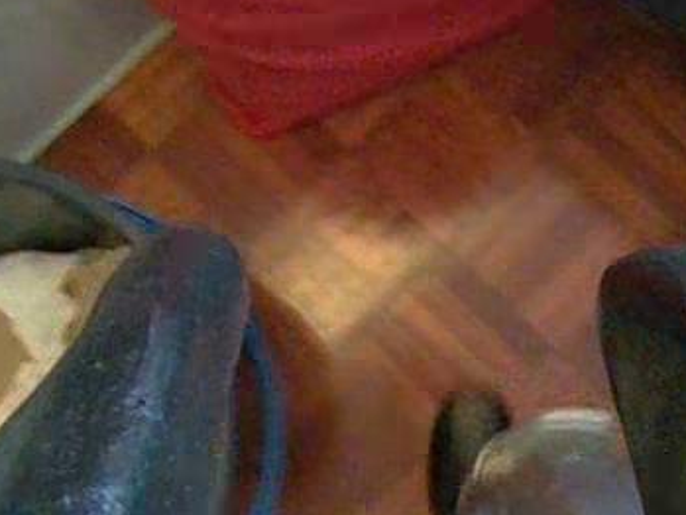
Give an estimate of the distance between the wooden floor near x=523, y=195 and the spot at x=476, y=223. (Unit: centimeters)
It comes to 5.0 cm.
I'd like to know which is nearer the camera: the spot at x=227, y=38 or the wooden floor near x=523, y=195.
The spot at x=227, y=38.
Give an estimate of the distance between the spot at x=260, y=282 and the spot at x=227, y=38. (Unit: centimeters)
The distance is about 22.1 cm.
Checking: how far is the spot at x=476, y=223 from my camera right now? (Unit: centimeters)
Estimated at 69.4 cm.
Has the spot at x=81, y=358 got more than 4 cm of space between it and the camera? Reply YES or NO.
YES
